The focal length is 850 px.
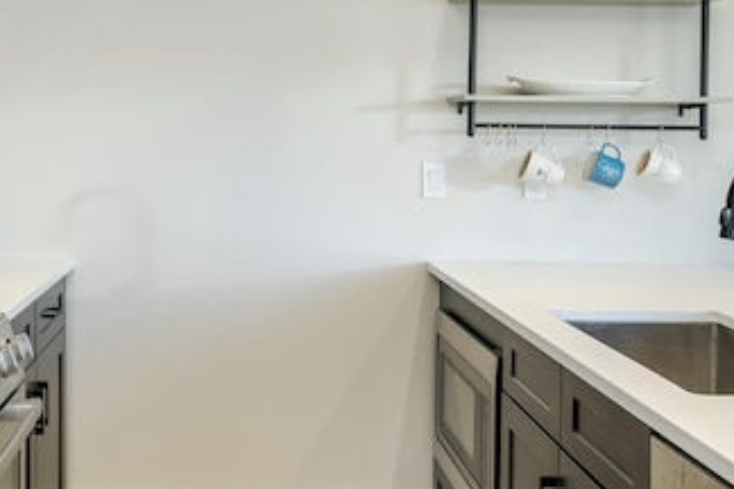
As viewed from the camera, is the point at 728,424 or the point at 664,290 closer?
the point at 728,424

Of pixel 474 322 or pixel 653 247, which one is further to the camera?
pixel 653 247

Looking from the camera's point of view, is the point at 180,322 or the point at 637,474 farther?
the point at 180,322

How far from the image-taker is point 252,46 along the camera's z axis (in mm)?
2663

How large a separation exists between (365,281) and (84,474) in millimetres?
1102

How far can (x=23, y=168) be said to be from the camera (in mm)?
2596

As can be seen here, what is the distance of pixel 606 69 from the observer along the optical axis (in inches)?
111

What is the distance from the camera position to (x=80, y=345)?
2690 millimetres

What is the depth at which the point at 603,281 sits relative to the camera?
256cm

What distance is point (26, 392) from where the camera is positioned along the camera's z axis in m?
2.06

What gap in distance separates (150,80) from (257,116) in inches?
14.3

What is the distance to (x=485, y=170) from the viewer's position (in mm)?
2820

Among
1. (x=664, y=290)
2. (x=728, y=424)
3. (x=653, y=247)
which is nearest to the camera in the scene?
(x=728, y=424)

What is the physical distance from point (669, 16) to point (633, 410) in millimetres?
1821

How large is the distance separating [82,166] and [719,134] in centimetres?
206

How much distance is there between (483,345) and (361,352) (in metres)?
0.60

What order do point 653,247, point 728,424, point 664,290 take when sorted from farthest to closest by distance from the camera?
1. point 653,247
2. point 664,290
3. point 728,424

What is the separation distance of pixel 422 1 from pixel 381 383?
4.10 ft

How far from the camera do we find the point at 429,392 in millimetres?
2876

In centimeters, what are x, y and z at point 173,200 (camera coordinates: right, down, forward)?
(-63, -14, 268)

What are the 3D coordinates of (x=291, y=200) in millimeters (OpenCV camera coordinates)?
(-248, -145, 2739)

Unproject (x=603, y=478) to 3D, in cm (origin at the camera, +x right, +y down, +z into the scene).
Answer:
(40, 40, 160)

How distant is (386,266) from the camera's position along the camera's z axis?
2.80m
